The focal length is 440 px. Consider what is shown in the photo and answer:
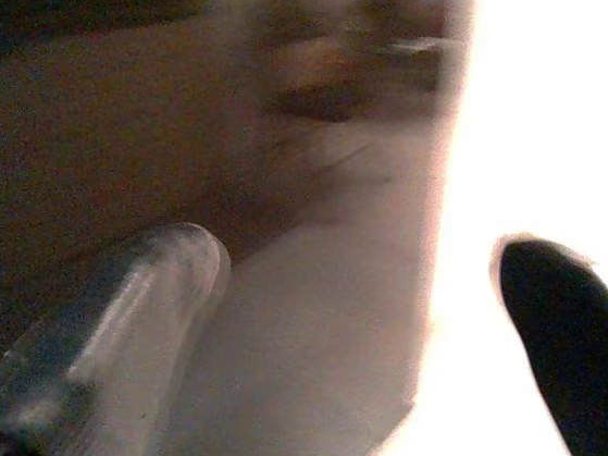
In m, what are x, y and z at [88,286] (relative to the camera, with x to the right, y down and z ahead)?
(-0.033, 0.009, 0.067)

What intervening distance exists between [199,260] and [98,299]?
0.027m

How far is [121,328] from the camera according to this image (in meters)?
0.063

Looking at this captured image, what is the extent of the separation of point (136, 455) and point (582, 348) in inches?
2.92

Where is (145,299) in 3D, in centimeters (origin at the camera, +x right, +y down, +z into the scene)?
(-2.5, 1.1, 6.9)

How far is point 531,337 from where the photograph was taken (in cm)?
8.7

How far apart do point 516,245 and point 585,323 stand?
2.5 centimetres

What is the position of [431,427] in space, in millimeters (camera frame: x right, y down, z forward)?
(263, 411, 913)

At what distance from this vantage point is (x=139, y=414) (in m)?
0.069

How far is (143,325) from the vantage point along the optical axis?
0.221ft

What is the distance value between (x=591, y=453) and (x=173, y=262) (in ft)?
0.250

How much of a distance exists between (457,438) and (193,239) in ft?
3.153

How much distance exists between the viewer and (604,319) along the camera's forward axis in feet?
0.225

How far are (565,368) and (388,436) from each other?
91.0cm

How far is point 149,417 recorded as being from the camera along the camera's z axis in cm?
7.3

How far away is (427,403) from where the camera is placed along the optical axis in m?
0.954

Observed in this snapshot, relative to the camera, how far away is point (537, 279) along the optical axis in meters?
0.086

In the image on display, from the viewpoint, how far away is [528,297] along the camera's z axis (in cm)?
8.9
